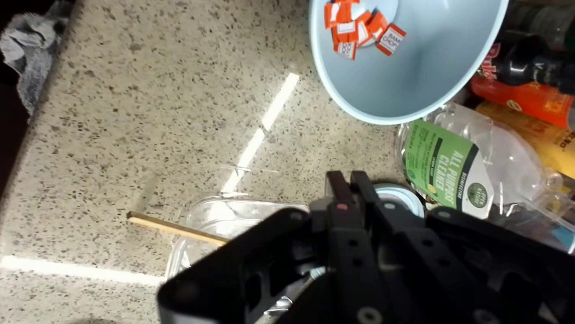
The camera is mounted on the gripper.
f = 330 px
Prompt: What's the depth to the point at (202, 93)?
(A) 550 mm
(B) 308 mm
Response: B

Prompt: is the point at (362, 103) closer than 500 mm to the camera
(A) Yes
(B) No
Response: A

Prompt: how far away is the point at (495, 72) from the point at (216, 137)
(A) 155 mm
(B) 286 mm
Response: B

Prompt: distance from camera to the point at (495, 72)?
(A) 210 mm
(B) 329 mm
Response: B

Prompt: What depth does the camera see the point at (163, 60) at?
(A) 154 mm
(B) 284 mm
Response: B

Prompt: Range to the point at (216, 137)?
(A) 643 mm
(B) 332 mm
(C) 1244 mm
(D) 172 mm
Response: B

